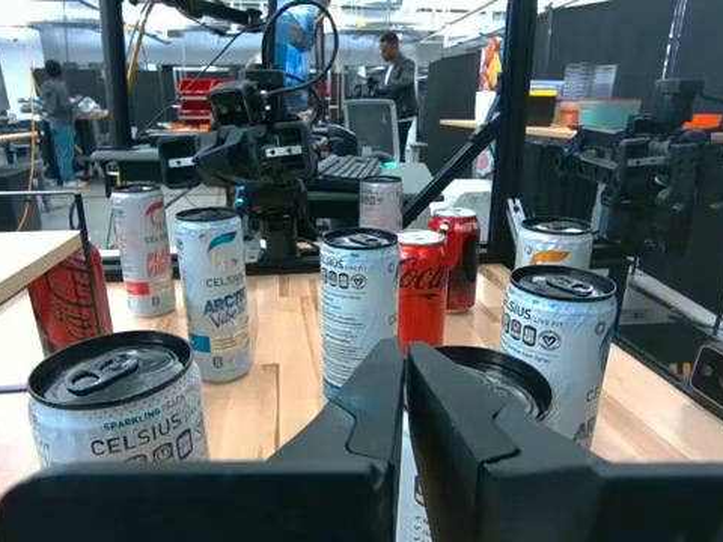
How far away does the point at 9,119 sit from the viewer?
377.7cm

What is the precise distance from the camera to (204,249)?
0.41 m

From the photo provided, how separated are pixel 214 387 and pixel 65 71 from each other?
4.13 metres

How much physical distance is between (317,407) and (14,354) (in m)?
0.32

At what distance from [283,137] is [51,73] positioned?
12.869ft

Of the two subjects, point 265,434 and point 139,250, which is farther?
point 139,250

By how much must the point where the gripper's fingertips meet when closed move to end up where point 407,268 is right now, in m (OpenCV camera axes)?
(0.034, -0.022, 0.361)

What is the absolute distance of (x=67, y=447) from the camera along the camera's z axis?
0.15 m

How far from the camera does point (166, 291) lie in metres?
0.60

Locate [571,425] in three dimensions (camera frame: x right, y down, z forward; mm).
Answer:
(113, 83, 261)

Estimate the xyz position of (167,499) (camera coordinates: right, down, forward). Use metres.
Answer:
(-0.014, 0.016, 0.034)

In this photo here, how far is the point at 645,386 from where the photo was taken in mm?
457

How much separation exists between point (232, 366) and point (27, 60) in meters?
4.43

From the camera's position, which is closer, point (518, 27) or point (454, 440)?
point (454, 440)

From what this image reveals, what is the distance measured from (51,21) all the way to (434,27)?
2.87 meters

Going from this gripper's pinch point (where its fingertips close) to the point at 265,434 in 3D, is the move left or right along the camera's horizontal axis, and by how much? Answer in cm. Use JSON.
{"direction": "left", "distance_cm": 8.3}

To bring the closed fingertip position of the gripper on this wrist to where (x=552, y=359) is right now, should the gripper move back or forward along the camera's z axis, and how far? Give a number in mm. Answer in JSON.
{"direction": "forward", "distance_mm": 139}

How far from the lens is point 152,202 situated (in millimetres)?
566

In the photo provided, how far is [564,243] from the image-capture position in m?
0.37

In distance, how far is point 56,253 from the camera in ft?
1.17

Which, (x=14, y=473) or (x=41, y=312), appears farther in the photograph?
(x=41, y=312)

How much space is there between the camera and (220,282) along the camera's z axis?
1.393 ft

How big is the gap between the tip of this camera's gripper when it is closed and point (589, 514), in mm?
73

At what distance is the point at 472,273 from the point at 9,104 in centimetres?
454.8

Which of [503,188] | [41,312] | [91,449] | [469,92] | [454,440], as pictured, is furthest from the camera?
[469,92]

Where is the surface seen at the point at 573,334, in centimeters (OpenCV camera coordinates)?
(10.5, 3.2, 24.2)

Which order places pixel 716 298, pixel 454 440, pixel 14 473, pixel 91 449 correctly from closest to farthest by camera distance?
pixel 454 440, pixel 91 449, pixel 14 473, pixel 716 298
